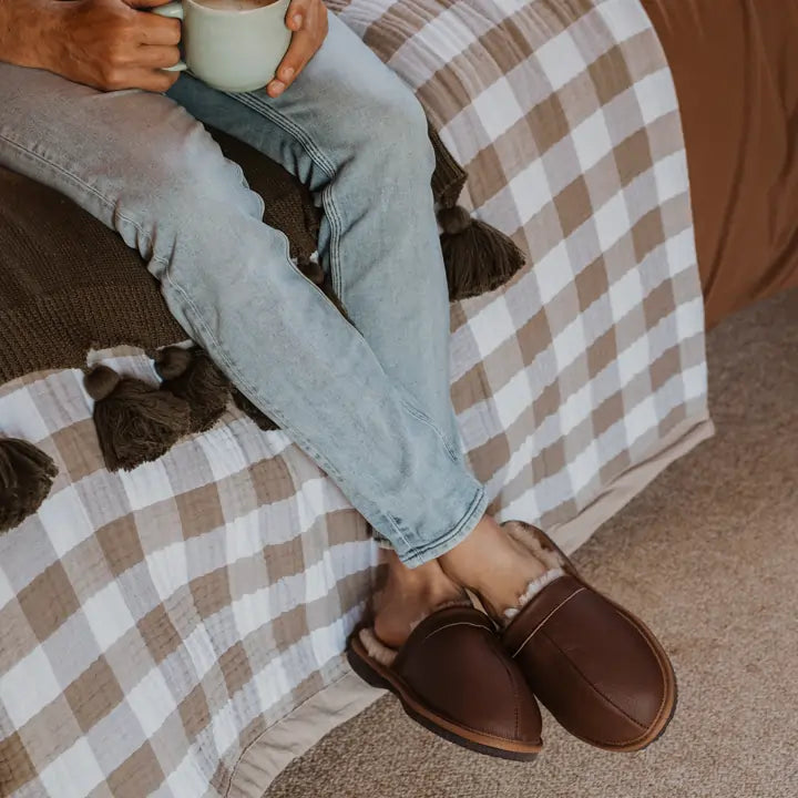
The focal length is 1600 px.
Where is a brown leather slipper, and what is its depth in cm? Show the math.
Pixel: (589, 656)
Edge pixels: (504, 523), (648, 743)
Apparent size = sqrt((648 - 504)^2 + (743 - 523)^2) = 263 px
Physical size ≈ 27.6 cm
Distance = focal length * physical size / apparent size = 1600 * 27.6 / 263 = 167.9 cm
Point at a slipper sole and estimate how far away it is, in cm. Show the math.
Pixel: (429, 714)
Edge pixels: (347, 656), (531, 760)
Apparent size = sqrt((531 - 347)^2 + (760 - 656)^2) = 211 px
Physical size ≈ 22.1 cm
Distance = focal length * physical size / apparent size = 1600 * 22.1 / 211 = 167.6 cm
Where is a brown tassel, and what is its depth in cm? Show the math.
Pixel: (134, 418)
Edge pixels: (85, 377), (169, 448)
Apparent size = sqrt((169 - 85)^2 + (448 - 377)^2) = 110 px
Physical size ≈ 10.6 cm
Distance = focal length * physical size / apparent size = 1600 * 10.6 / 110 = 154.2 cm
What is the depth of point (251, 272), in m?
1.53
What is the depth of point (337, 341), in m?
1.56
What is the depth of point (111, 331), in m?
1.55
